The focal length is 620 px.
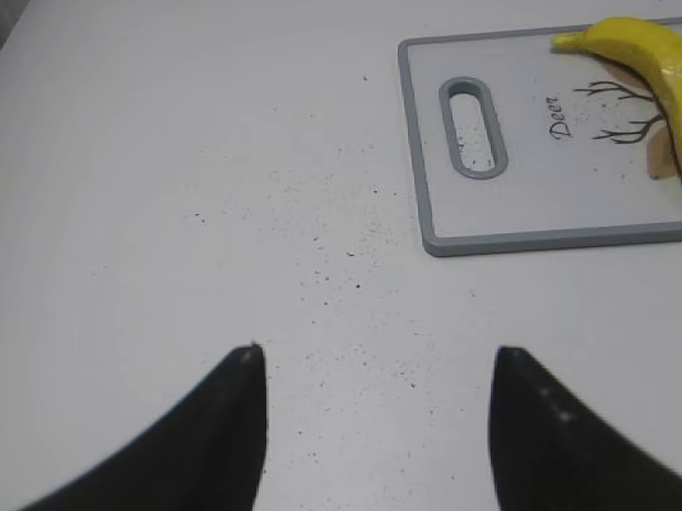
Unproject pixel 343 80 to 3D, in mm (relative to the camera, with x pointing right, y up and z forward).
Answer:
(2, 145, 513)

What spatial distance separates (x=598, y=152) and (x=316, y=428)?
0.270 metres

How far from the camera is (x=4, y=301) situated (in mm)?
409

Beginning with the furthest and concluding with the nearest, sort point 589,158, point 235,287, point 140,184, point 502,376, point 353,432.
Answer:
point 140,184
point 589,158
point 235,287
point 353,432
point 502,376

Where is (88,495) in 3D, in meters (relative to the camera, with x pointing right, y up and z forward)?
(-0.028, -0.027, 0.073)

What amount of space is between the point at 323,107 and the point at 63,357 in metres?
0.258

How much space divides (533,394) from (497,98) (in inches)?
16.26

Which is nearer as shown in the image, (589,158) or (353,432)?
(353,432)

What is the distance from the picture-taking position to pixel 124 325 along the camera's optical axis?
15.35 inches

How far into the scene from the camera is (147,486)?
0.246 feet

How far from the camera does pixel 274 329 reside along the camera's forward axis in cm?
37.9

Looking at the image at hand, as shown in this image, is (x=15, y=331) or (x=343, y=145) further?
(x=343, y=145)

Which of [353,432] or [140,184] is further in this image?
[140,184]

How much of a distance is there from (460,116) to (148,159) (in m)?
0.238

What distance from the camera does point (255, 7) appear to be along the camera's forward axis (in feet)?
1.927

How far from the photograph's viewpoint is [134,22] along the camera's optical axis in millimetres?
587

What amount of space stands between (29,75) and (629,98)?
19.41 inches

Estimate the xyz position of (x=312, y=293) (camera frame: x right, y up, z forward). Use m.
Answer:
(-0.017, -0.024, 0.392)

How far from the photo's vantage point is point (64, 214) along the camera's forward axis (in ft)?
1.472

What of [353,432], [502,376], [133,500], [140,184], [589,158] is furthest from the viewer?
[140,184]

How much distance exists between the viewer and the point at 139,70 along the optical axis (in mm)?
541

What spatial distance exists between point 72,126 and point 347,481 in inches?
13.98

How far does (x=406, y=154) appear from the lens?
0.456m
